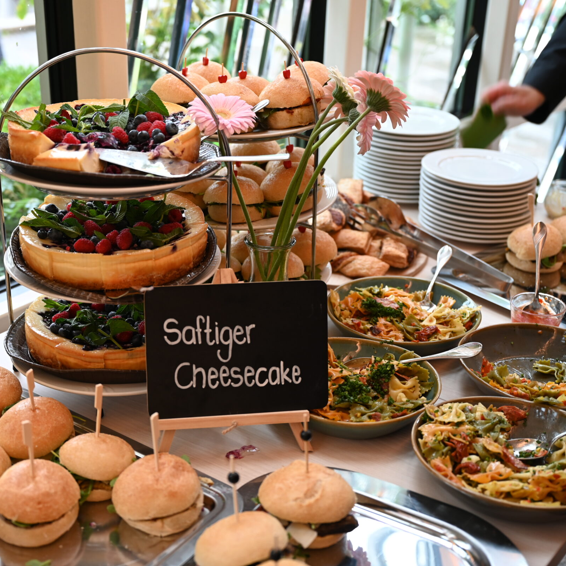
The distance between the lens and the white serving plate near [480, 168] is 1.86 meters.
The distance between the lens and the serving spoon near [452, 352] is 1.33 meters.
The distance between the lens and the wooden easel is 1.17 meters.
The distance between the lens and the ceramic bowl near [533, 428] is 1.22 meters.
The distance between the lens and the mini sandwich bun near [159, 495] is 1.07 meters.
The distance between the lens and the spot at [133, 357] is 1.22 meters.
